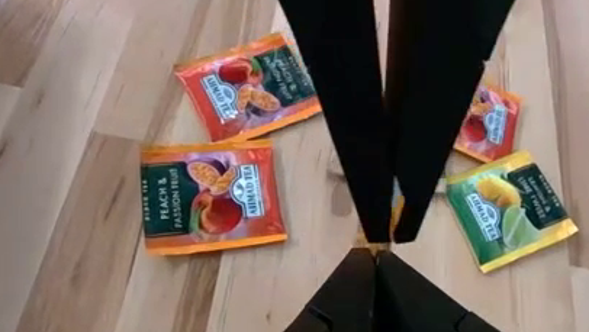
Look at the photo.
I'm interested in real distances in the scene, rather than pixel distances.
Prompt: Can you measure the point at <70, 154> to the point at <489, 266>? Reply in plain English.
Response: From the point at <70, 154> to the point at <489, 266> it is 25.4 cm.

Prompt: How far is the point at <573, 109> away from the point at <212, 16>? Reply in plain English.
Response: The actual distance between the point at <573, 109> and the point at <212, 16> is close to 27.8 cm.

Prompt: Straight-line distance, the point at <277, 322> to the point at <173, 54>? Reply in plain English.
Response: Between the point at <277, 322> and the point at <173, 54>, the distance is 18.2 cm.

Prompt: Could you estimate how far the point at <70, 154> is from the camera? Reply in plain English.
Response: The range from the camera to the point at <70, 154> is 27.4 cm.

Prompt: Depth estimate for the point at <277, 322>, please. Reply in plain English.
Response: The estimated depth of the point at <277, 322> from the camera is 24.8 cm.

Prompt: Has the point at <475, 60> got more than 3.1 cm of space between it and the camera?
Response: Yes

Prompt: How much farther from the camera is the point at <573, 109> than the point at <489, 266>? Reply in plain English.
Response: The distance from the camera to the point at <573, 109> exceeds that to the point at <489, 266> by 7.1 cm.

Prompt: The point at <173, 54> closer than 73 cm to the lens?
Response: Yes

